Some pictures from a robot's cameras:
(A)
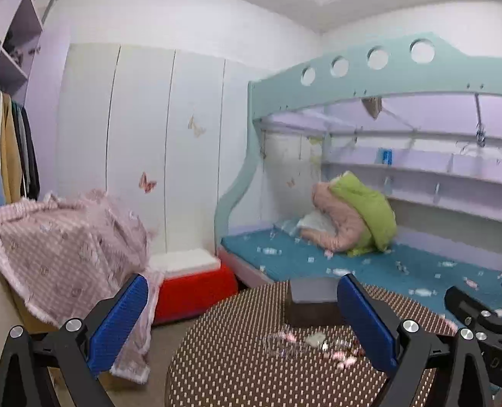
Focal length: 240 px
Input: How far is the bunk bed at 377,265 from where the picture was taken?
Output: 1.29m, roughly.
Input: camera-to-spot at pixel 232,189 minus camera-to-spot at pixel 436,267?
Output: 0.61m more distance.
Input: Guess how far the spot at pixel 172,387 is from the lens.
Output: Somewhere near 0.25m.
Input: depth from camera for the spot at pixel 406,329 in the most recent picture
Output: Looks like 0.06m.
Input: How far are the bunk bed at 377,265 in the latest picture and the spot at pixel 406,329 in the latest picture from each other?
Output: Approximately 1.48m.
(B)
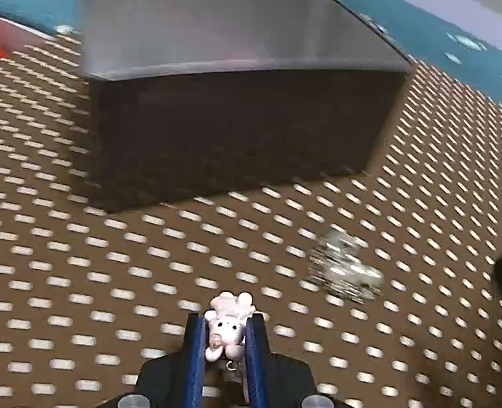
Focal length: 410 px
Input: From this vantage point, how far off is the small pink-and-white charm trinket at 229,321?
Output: Looks like 0.12m.
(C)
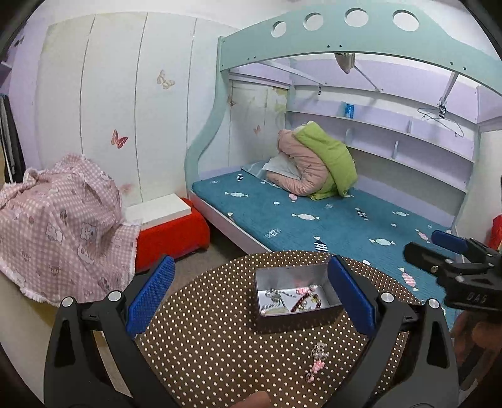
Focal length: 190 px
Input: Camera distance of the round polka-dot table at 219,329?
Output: 0.26m or so.
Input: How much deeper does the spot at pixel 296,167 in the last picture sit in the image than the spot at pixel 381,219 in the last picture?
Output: About 0.30m further away.
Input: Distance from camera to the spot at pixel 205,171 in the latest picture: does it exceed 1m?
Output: Yes.
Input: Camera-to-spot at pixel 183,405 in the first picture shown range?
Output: Close to 0.22m.
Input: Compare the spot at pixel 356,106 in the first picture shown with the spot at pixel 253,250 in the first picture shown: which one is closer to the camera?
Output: The spot at pixel 253,250 in the first picture shown is closest.
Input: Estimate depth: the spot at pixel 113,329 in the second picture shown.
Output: The camera is 0.13m from the spot at pixel 113,329 in the second picture shown.
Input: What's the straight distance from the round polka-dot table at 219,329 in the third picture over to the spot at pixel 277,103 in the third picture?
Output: The distance is about 1.97m.
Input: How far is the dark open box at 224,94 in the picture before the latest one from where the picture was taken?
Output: Somewhere near 0.14m.
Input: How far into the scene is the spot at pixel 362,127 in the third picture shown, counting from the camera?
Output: The spot at pixel 362,127 in the third picture shown sits about 1.37m away.
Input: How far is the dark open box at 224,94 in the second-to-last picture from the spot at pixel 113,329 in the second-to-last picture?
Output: Roughly 0.09m in a straight line.
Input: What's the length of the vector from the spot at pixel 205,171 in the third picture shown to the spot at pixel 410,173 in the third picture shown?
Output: Close to 1.73m.
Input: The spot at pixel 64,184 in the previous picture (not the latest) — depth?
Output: The camera is 0.18m from the spot at pixel 64,184 in the previous picture (not the latest).
